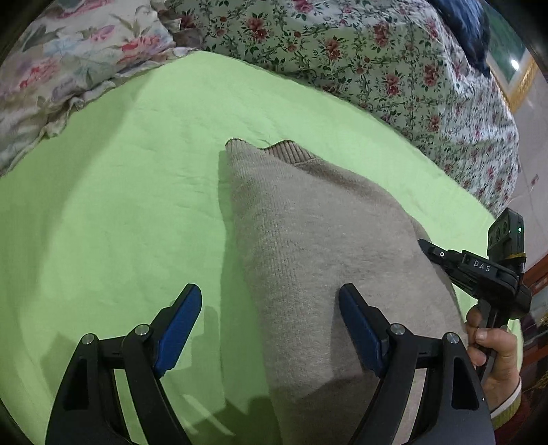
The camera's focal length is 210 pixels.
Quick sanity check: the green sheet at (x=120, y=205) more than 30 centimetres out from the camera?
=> no
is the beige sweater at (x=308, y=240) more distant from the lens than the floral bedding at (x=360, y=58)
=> no
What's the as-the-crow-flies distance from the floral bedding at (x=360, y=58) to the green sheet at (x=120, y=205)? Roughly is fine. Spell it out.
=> forty-four centimetres
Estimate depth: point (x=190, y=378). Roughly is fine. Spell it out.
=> ten centimetres
